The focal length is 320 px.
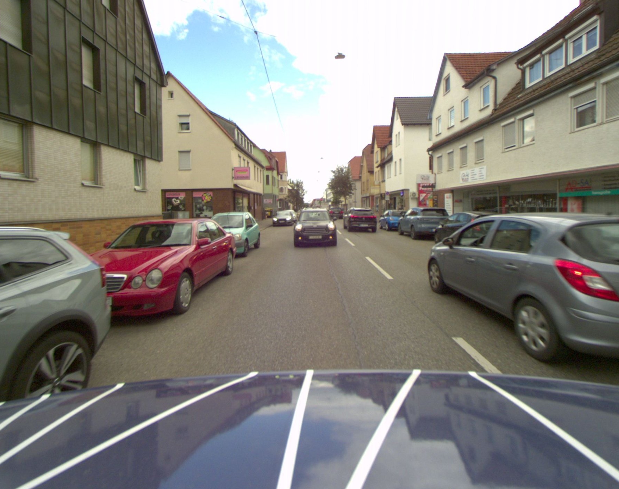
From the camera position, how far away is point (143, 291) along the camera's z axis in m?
4.26

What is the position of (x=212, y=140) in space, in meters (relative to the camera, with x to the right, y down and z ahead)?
(-7.54, -8.13, 23.96)

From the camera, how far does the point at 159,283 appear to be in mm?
4366

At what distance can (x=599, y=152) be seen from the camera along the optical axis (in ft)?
32.6

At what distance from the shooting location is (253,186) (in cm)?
3282

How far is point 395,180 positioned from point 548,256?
110 feet

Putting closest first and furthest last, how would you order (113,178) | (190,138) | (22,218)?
1. (22,218)
2. (113,178)
3. (190,138)

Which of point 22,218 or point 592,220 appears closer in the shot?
point 22,218

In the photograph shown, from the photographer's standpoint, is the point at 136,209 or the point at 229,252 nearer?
the point at 229,252

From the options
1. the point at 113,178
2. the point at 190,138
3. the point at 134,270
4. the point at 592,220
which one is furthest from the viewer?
the point at 190,138

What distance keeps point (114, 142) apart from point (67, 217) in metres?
2.99

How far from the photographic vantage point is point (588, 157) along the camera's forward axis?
10.4m

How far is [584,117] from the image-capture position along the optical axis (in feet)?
35.3

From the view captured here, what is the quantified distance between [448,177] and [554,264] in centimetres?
2044

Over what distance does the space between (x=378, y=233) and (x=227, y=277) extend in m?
13.5

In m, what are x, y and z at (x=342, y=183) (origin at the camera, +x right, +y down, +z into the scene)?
(5.70, -10.67, 53.83)

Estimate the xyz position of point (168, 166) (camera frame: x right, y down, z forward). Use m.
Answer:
(-11.05, -6.15, 24.26)

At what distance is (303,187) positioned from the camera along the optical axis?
54.7 m

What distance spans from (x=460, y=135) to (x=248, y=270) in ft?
53.2

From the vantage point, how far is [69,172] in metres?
8.23

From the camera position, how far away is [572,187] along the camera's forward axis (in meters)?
11.2

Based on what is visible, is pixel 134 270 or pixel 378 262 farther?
pixel 378 262

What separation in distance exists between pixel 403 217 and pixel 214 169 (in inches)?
587
